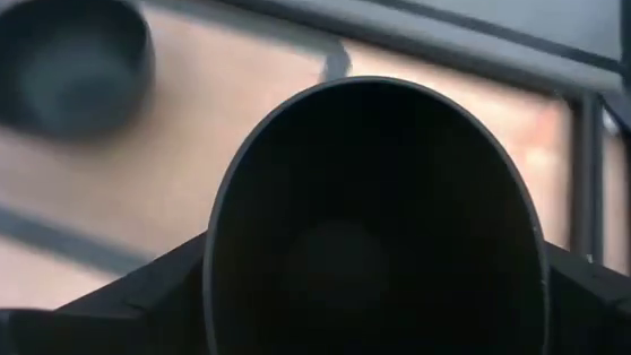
how far is the tall dark cylindrical cup near (373, 231) from the spot at (549, 192) in real life
No need to be exact. Tell me briefly.
285 mm

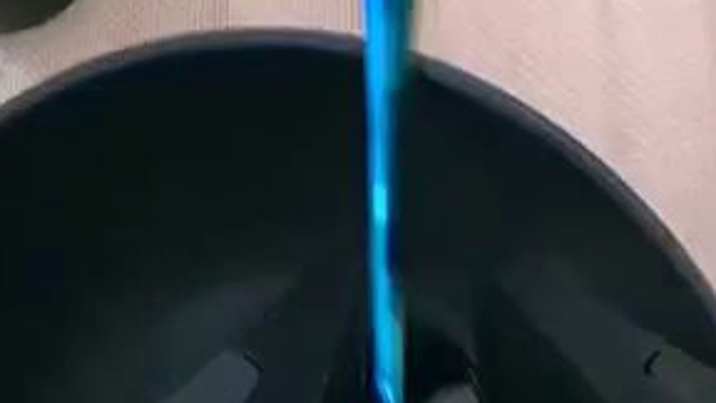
how far is the bowl near (95, 252) from the spot at (553, 334) in real life
No need to be exact. Tell me briefly.
95 mm

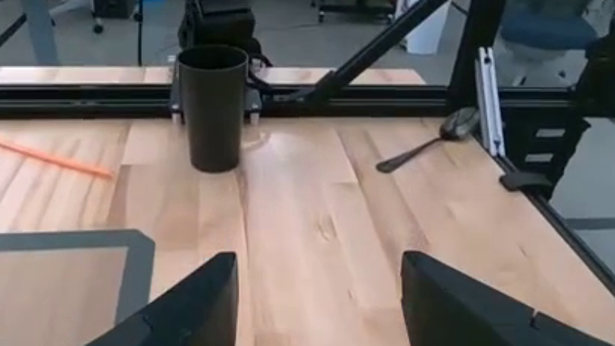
how far is the dark cup near (212, 107) from the spot at (492, 242) in real life
No need to be exact. Tell me briefly.
330 mm

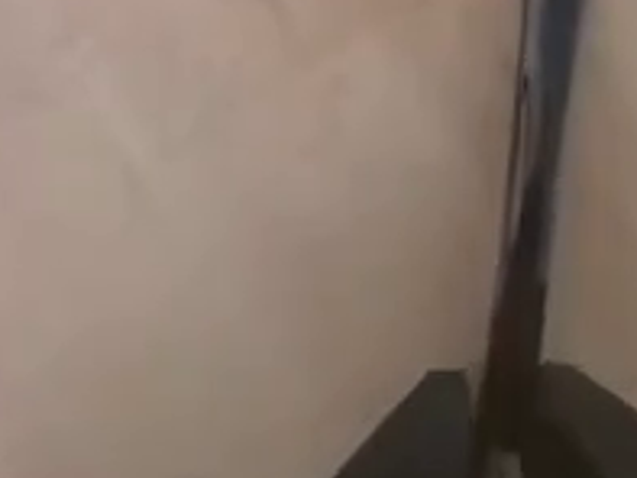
how far is the spot at (438, 243) from the shaft near (522, 198) in real life
No need to be exact. Tell me briefly.
10 mm

